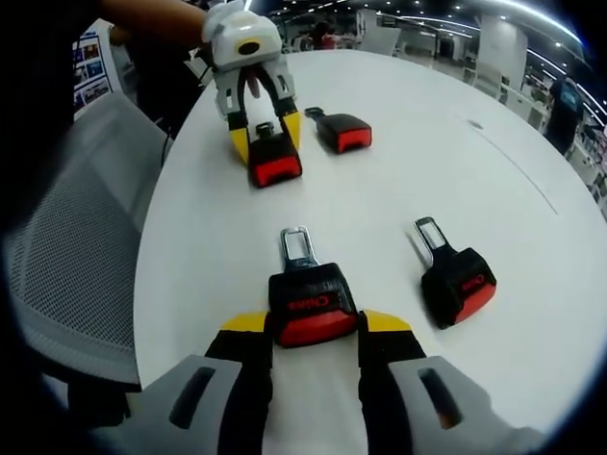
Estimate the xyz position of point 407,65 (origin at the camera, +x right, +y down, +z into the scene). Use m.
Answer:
(0.514, -0.809, 0.671)

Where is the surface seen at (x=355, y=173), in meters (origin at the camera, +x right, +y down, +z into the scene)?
(0.056, -0.058, 0.208)

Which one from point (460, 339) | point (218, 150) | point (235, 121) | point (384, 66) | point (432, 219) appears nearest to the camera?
point (460, 339)

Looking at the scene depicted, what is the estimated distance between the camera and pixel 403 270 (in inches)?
5.46

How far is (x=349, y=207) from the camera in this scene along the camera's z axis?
182 millimetres

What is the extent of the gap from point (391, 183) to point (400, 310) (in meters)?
0.13

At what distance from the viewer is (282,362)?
113mm

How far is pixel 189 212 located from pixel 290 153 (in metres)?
0.14

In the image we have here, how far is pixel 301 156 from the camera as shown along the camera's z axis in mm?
238

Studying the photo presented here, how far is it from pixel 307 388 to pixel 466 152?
342mm

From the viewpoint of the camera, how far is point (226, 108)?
20.1 cm

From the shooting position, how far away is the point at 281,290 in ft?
0.41

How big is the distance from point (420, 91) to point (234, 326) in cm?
61.4

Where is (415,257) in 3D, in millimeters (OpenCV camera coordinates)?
(88, 24, 143)

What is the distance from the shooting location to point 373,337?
7.6 centimetres

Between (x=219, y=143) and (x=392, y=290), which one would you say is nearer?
(x=392, y=290)

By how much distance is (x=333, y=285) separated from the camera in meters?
0.12

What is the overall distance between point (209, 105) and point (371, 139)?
1.701 ft

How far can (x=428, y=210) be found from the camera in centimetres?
16.7

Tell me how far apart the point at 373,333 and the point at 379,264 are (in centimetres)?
7.4

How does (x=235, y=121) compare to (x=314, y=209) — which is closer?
(x=314, y=209)

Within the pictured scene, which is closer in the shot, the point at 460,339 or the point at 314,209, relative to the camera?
the point at 460,339

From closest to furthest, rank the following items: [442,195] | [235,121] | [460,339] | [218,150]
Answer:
[460,339]
[442,195]
[235,121]
[218,150]
